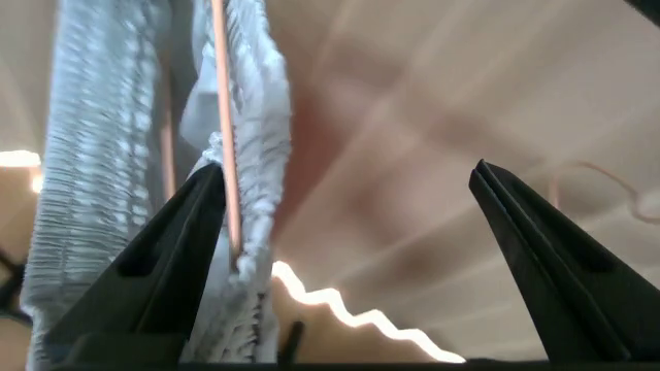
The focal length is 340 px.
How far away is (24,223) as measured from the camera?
0.825m
